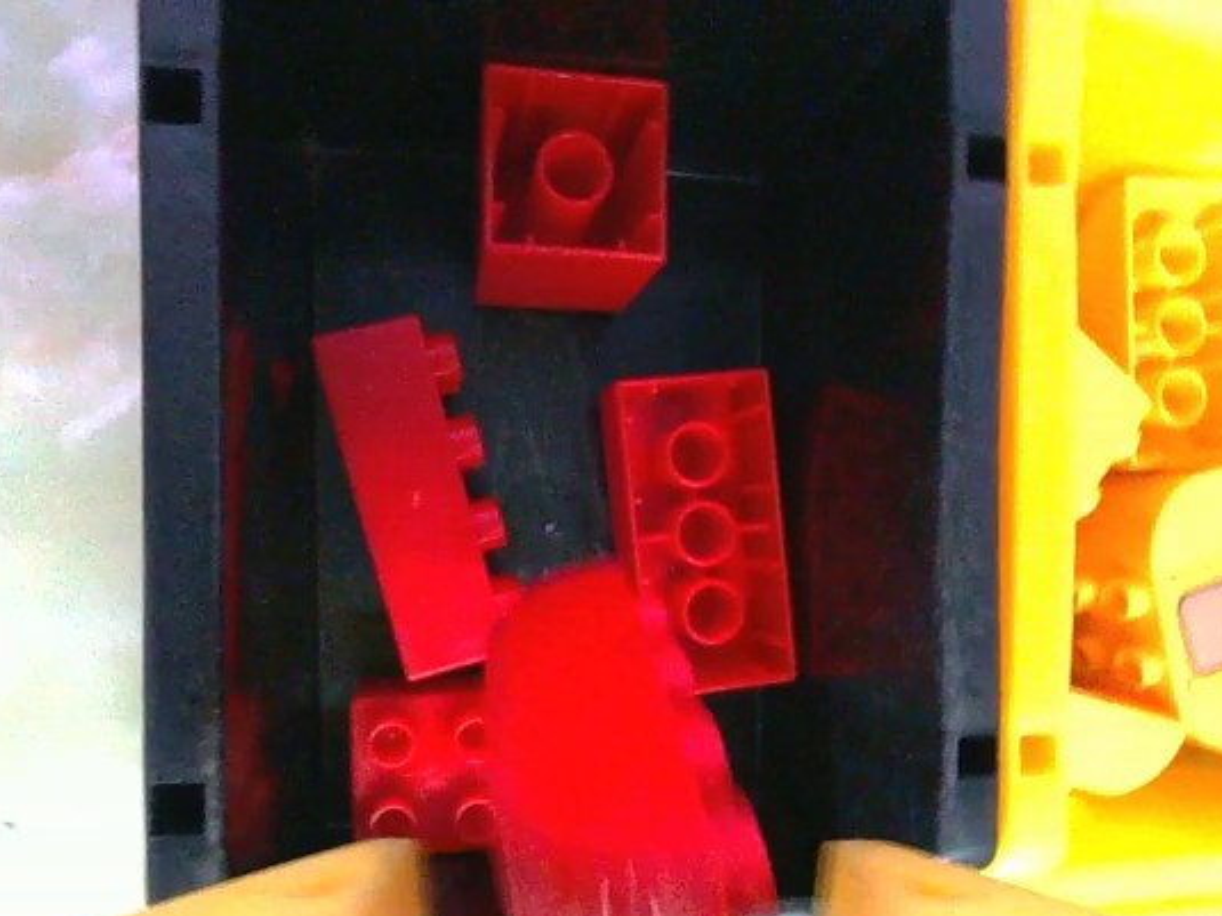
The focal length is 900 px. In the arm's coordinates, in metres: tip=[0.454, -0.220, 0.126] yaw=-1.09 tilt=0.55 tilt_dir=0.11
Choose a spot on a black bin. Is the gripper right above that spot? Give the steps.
Black bin: pixel (190, 458)
Spot straight below the gripper: (622, 828)
Error right in the picture ≈ -0.050 m
Error up in the picture ≈ 0.040 m
Picture right, in the arm's axes = (cos(yaw), sin(yaw)) = (cos(-1.09), sin(-1.09)) = (0.462, -0.887)
Picture up, in the arm's axes = (-sin(yaw), cos(yaw)) = (0.887, 0.462)
Move = error right × picture right + error up × picture up = -0.050 × (0.462, -0.887) + 0.040 × (0.887, 0.462) = (0.012, 0.063) m
Target = tip + move = (0.454, -0.220) + (0.012, 0.063) = (0.466, -0.157) m
Length of the move = √(0.012² + 0.063²) = 0.064 m
Lined up (within 0.02 m)? 0.064 ≥ 0.02, so no
